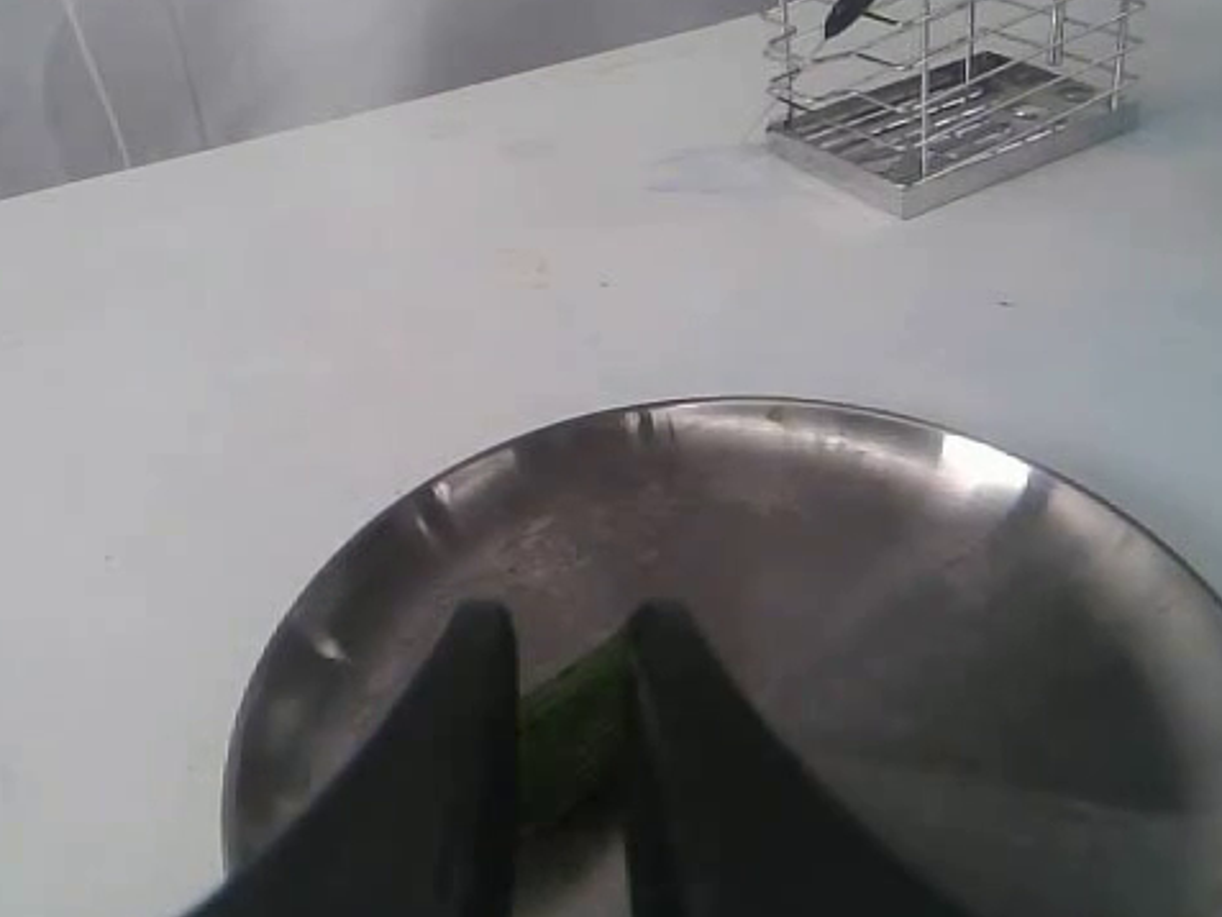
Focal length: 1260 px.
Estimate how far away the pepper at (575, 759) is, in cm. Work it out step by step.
True size ≈ 3.9 cm
Edge pixels: (575, 662), (575, 820)
Size in pixels = 820 - 662 = 158 px
Depth = focal length × true size / size in pixels = 1260 × 3.9 / 158 = 31.1 cm
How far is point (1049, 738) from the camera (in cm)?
30.6
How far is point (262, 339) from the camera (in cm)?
52.0
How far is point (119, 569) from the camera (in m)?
0.397
